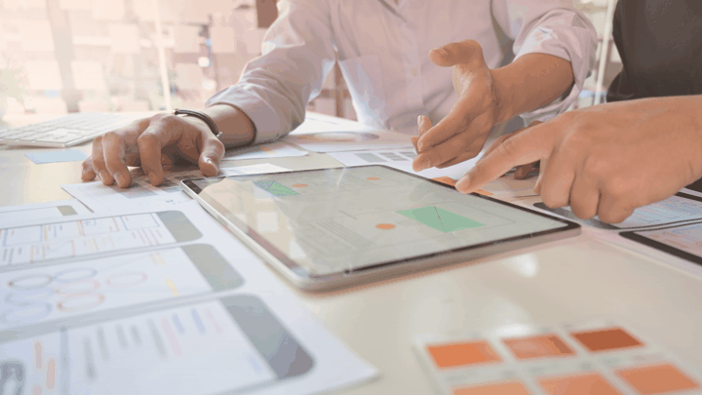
[INFO] the shirt cuff at pixel <565, 52> camera range (millimeters): 565
[INFO] closer: the black wristband or the tablet at pixel <366, 221>: tablet
[INFO] the surface at <640, 48> distance from lens (millimeters): 689
[INFO] distance camera to the surface at <690, 28> (millimeters): 610
[INFO] depth of the surface at <247, 140> (millimeters): 621
[INFO] range to the surface at <599, 126> (millimeters): 334
